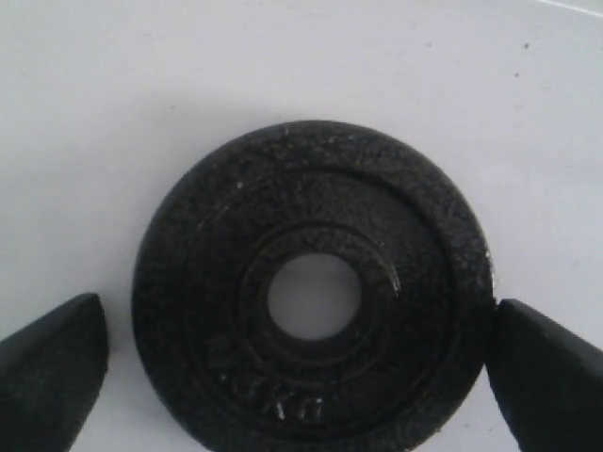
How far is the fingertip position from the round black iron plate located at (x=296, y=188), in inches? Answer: About 1.5 in straight-line.
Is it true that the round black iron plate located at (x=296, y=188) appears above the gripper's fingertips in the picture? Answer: Yes.
